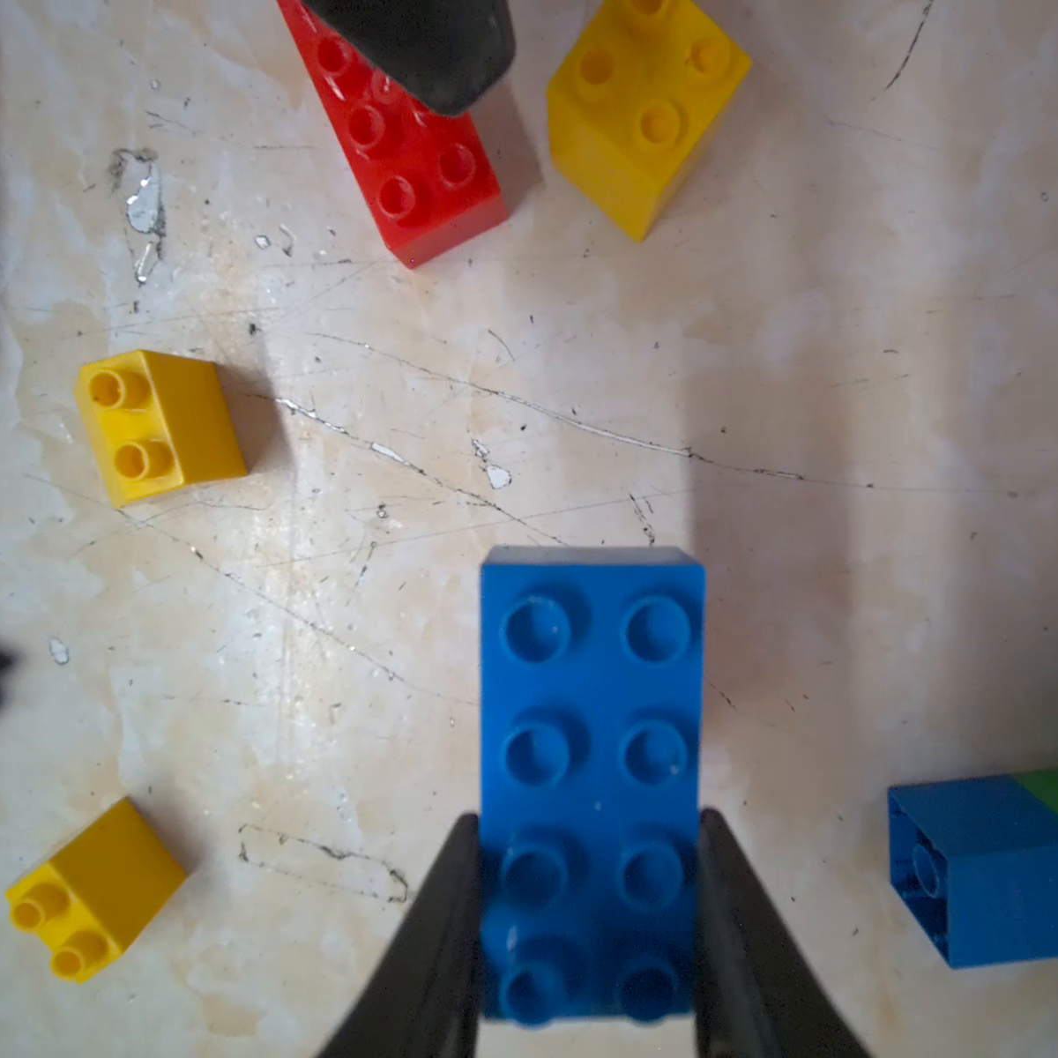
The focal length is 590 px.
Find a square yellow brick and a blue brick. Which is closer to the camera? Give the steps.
Square yellow brick: pixel (642, 109), depth: about 12.2 cm
Blue brick: pixel (591, 696), depth: about 8.2 cm
Comparison: 8.2 < 12.2
Closer to the camera: blue brick
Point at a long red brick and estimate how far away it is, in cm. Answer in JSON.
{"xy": [413, 157], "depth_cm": 14.4}
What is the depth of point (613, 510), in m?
0.175
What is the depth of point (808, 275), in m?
0.167
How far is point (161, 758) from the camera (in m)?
0.183
